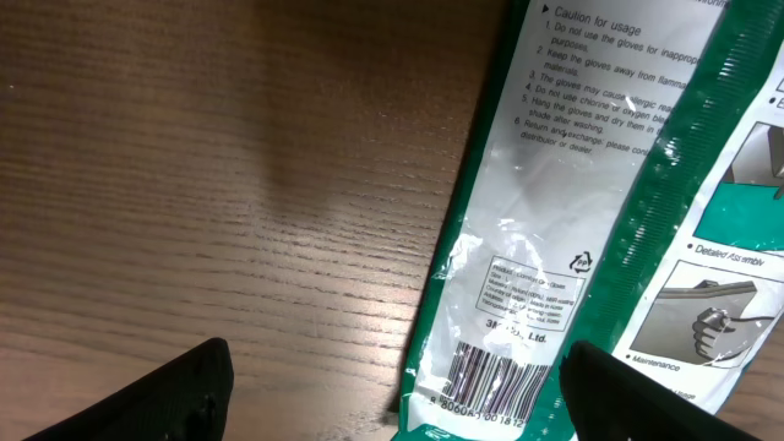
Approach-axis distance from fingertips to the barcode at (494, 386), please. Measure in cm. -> About 4 cm along the axis.
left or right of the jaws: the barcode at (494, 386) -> Right!
